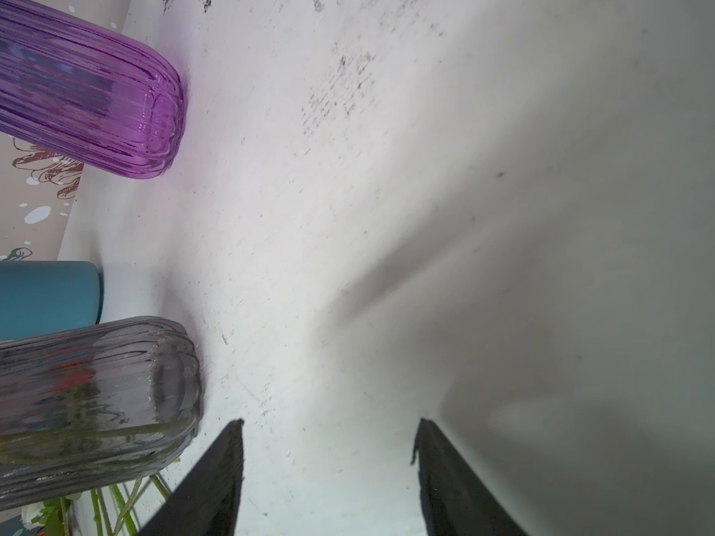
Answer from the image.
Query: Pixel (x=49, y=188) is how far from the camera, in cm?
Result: 54 cm.
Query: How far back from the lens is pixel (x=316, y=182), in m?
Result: 0.15 m.
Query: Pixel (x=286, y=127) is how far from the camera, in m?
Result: 0.16 m.
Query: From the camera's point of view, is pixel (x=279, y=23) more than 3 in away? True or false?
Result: True.
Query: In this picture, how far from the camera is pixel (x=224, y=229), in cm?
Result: 20 cm.
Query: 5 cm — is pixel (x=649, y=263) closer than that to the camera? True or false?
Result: False.
